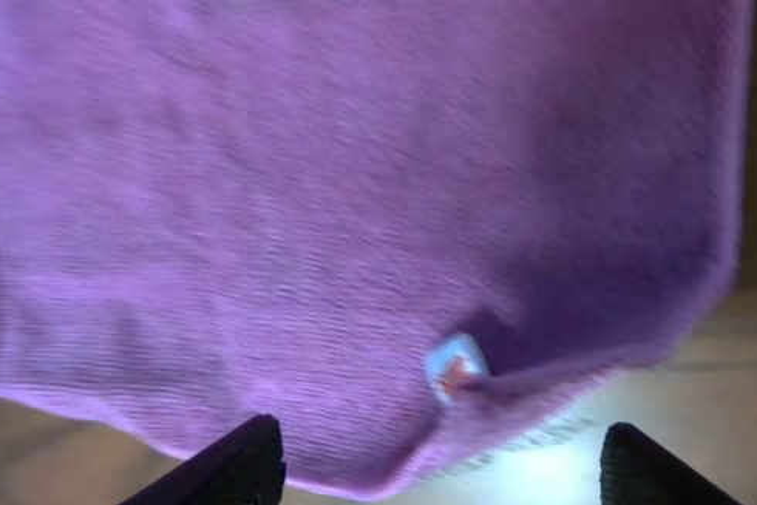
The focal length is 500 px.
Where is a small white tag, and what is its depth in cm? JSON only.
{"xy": [456, 369], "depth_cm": 13.9}
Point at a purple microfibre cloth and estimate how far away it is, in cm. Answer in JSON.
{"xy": [285, 186], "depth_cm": 14.7}
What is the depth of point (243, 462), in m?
0.077
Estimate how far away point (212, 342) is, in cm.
17.2
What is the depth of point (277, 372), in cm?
16.3
